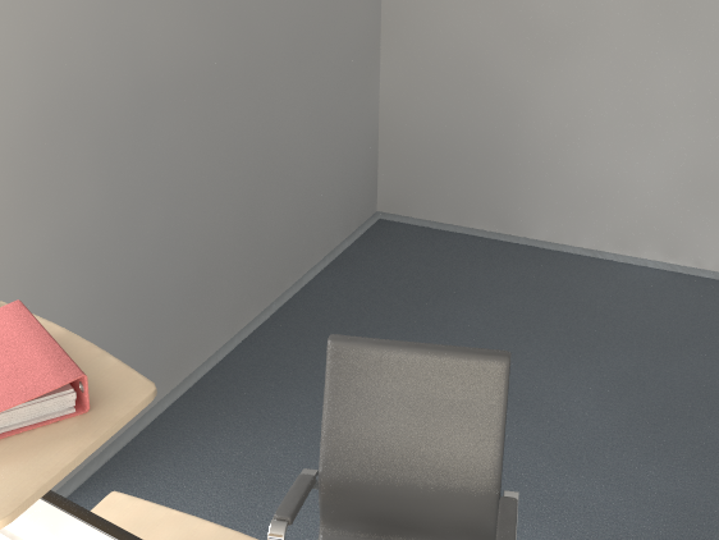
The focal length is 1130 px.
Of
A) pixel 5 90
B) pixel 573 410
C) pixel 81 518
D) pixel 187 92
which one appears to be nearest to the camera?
pixel 81 518

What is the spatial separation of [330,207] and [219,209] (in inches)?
46.4

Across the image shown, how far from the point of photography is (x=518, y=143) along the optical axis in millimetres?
6016

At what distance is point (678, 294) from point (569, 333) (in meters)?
0.75

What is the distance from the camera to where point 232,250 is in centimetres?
499

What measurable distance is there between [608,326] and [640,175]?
929mm

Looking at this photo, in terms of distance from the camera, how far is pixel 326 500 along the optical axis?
10.1 ft

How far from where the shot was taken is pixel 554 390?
482 centimetres

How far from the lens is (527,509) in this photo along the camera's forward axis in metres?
4.08

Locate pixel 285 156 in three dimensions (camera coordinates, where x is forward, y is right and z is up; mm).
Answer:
(5302, -344, 531)

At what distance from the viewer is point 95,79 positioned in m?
3.84

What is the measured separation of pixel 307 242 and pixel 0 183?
2364 mm

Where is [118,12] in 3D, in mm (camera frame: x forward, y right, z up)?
(3884, -831, 888)

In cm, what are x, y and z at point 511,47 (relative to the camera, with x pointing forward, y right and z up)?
(582, 79, 115)

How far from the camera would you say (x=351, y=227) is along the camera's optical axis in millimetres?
6214

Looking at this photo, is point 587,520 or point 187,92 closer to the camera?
point 587,520

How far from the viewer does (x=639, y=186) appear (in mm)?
5833

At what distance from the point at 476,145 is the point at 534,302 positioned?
1026 mm

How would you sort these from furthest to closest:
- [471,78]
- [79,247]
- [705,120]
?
[471,78] > [705,120] > [79,247]

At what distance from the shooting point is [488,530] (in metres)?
3.05

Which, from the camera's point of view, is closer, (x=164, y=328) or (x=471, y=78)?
(x=164, y=328)

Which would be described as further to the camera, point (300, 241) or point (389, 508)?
point (300, 241)

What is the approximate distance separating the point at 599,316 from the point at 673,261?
743 millimetres
